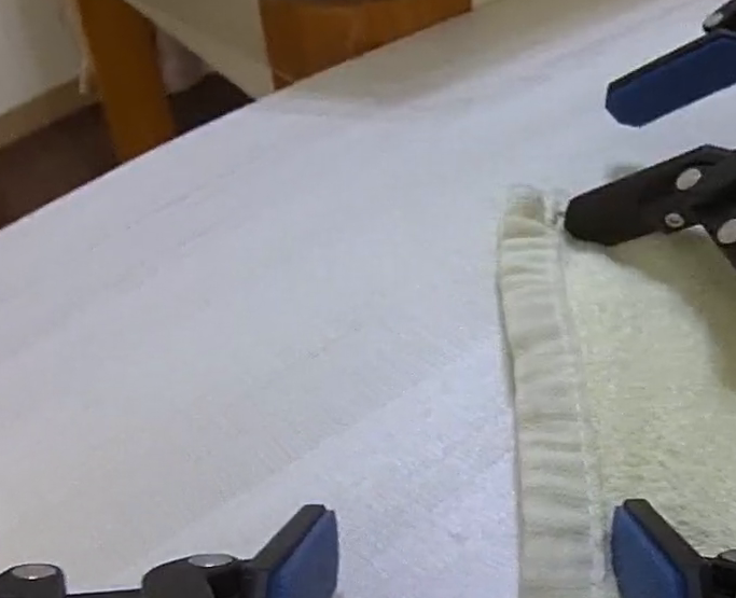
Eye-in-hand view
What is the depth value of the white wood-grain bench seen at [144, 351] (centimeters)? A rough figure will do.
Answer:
About 24 cm
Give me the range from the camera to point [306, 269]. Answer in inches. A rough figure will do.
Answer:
About 10 in
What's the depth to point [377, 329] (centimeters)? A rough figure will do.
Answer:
About 23 cm
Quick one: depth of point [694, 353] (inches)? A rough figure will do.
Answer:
About 8 in
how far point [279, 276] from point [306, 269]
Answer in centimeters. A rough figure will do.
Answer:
About 1 cm
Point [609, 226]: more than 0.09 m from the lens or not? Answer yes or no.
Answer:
Yes
